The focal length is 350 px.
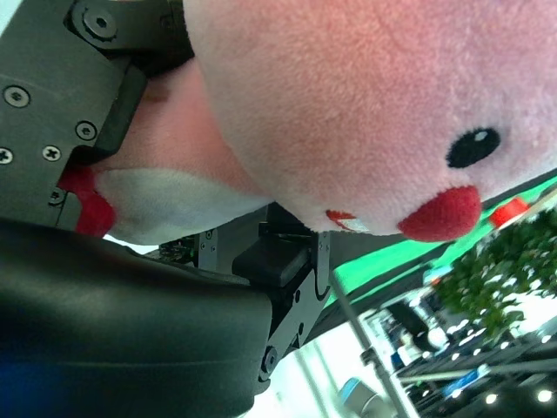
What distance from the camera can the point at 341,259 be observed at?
763 mm

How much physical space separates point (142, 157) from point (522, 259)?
4471 mm

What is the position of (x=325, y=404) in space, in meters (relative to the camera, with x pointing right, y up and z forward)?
(0.192, -0.824, 1.455)

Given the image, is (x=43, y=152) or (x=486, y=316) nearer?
(x=43, y=152)

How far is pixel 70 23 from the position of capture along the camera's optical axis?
6.4cm

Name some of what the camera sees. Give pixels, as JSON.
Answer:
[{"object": "doll", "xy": [366, 113]}]

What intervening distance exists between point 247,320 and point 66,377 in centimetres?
3.5

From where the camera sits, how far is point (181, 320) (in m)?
0.064

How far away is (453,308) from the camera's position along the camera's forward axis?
3.825 meters

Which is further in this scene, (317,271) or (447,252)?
(447,252)

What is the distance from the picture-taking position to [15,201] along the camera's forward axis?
60 millimetres

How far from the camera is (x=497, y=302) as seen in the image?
3677 millimetres

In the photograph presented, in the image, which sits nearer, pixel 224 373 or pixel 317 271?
pixel 224 373

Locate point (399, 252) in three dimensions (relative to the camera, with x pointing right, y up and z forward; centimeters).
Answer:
(28.9, -10.1, 83.5)

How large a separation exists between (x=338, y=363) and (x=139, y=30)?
159.9 centimetres

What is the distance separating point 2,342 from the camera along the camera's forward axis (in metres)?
0.050

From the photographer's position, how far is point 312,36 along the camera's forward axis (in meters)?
0.057

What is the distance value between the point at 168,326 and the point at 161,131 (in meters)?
0.044
